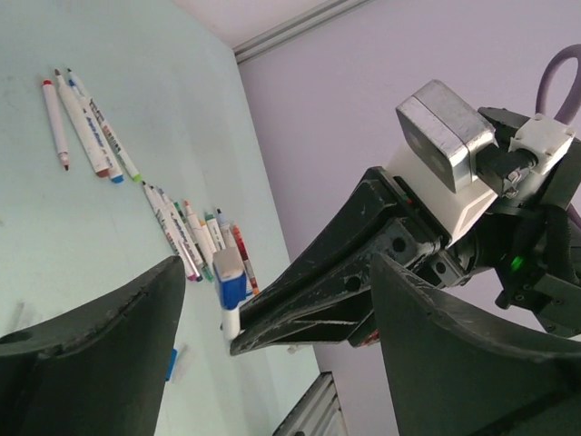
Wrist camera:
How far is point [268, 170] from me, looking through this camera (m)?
about 0.865 m
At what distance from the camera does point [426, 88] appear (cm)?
about 18.1 cm
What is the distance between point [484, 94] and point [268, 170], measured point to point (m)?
about 0.448 m
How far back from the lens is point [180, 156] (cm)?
about 54.2 cm
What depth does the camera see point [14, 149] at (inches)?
about 12.5 in
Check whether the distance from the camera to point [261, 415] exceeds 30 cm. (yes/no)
yes
